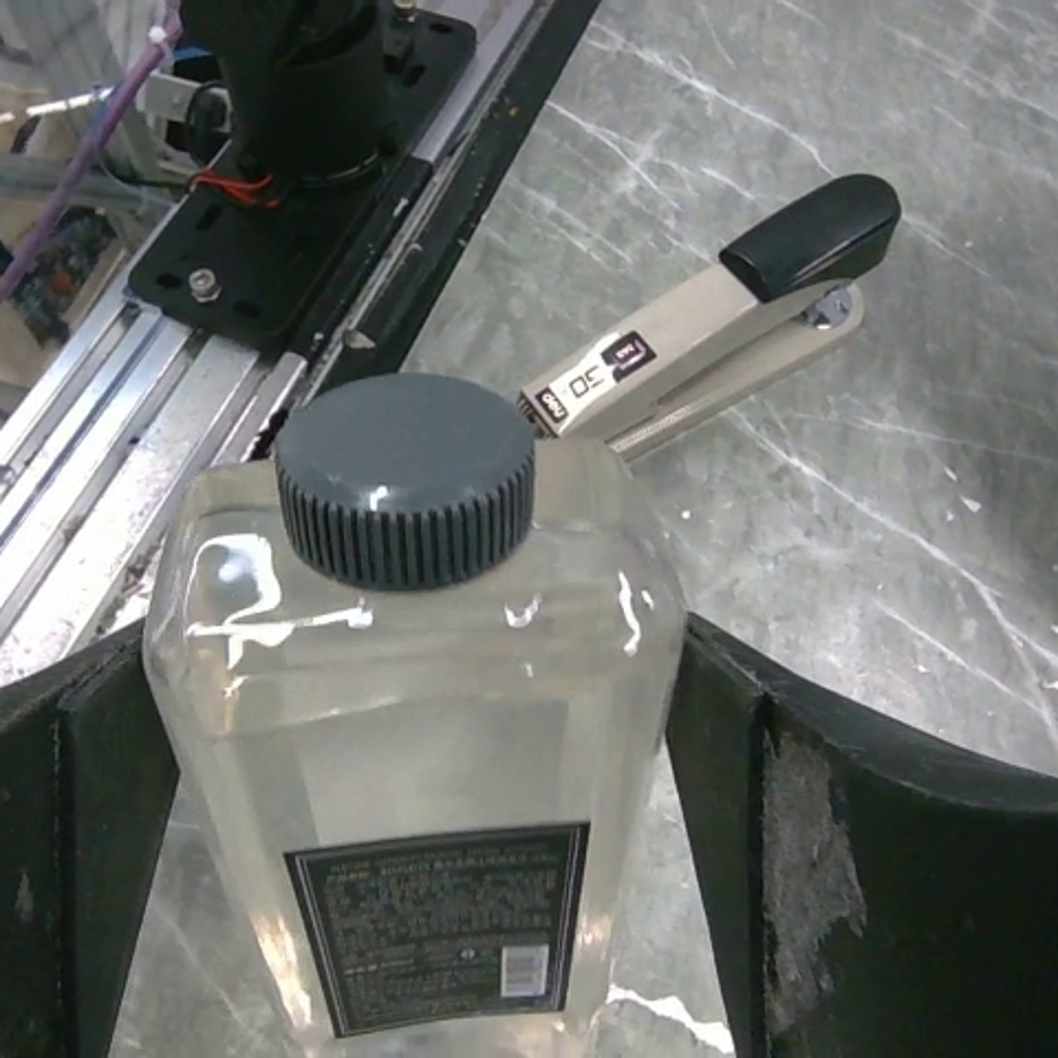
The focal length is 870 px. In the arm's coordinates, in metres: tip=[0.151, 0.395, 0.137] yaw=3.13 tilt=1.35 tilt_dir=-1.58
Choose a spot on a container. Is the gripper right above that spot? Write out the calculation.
Container: at (417, 618)
Spot straight below the gripper: (443, 620)
Offset right in the picture ≈ -0.003 m
Offset up in the picture ≈ -0.016 m
Picture right, in the arm's axes = (cos(yaw), sin(yaw)) = (cos(3.13), sin(3.13)) = (-1.000, 0.012)
Picture up, in the arm's axes = (-sin(yaw), cos(yaw)) = (-0.012, -1.000)
Move = offset right × picture right + offset up × picture up = -0.003 × (-1.000, 0.012) + (-0.016) × (-0.012, -1.000) = (0.003, 0.016) m
New position = tip + move = (0.151, 0.395) + (0.003, 0.016) = (0.154, 0.411) m
Distance to move = √(0.003² + 0.016²) = 0.016 m
Lined up (within 0.02 m)? 0.016 < 0.02, so yes
